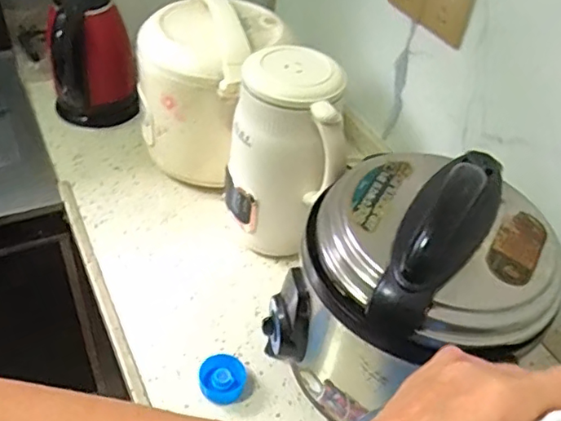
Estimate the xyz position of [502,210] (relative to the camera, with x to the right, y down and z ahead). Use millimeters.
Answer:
(230, 0, 575)

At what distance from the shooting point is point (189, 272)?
0.827 m

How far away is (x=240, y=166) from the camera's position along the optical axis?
79.8 centimetres

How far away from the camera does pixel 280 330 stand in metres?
0.639

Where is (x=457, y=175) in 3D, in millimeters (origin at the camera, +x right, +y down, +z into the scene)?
(167, -34, 524)

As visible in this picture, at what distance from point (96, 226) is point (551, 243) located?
25.21 inches

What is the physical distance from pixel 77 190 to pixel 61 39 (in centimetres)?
25.4

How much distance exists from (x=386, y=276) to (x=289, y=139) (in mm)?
258

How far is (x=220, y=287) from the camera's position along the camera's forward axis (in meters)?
0.806

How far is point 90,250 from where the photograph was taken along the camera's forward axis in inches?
32.12

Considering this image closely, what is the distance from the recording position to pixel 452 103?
82.1 cm

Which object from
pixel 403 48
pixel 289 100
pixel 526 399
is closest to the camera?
pixel 526 399

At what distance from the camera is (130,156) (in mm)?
983

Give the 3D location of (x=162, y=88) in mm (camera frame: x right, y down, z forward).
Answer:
(-176, -183, 830)

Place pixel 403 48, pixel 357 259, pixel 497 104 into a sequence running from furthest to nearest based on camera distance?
pixel 403 48 > pixel 497 104 > pixel 357 259

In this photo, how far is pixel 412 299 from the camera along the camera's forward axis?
50.0 cm

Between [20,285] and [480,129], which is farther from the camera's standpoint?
[20,285]

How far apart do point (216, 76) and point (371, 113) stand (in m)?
0.345

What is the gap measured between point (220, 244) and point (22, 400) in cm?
60.4

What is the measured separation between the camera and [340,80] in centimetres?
69.6

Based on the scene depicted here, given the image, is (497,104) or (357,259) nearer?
(357,259)

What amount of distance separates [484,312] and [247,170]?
399 mm

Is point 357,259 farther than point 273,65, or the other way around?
point 273,65
